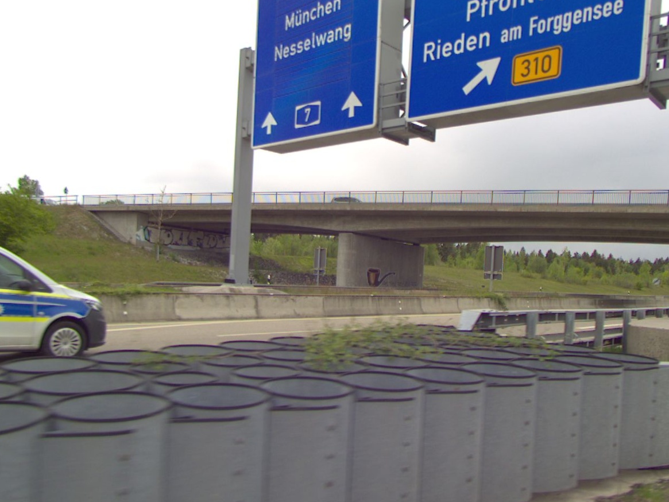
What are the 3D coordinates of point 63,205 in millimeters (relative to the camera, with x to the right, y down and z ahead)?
(-30456, -4877, 63402)

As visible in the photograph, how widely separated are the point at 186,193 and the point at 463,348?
56.1m

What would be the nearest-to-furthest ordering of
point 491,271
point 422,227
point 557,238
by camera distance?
point 491,271, point 422,227, point 557,238

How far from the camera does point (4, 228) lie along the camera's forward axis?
41.6m

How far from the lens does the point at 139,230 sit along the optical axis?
2436 inches

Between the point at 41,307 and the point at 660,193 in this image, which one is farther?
the point at 660,193

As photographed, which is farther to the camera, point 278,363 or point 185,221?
point 185,221

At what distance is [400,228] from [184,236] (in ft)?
90.1

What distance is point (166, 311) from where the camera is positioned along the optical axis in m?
18.1

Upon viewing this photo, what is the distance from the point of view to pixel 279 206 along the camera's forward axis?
54188mm

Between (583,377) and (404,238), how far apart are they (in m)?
53.7

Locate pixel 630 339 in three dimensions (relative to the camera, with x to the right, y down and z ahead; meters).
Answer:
(5.24, 1.51, 10.01)

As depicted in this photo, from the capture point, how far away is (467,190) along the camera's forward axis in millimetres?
47706

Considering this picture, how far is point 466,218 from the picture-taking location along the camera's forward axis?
49.5 metres

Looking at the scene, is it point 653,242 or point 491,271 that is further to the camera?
point 653,242

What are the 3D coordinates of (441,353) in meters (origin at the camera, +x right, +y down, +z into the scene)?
(0.88, 0.82, 4.66)

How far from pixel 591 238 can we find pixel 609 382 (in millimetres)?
55926

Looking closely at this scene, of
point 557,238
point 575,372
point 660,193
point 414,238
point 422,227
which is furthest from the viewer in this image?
point 414,238

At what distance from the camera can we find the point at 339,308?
949 inches

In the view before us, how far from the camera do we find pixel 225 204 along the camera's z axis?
59834 mm

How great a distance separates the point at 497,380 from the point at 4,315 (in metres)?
7.41

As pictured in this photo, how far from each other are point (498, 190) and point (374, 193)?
1067cm

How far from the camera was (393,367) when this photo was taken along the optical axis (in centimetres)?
414
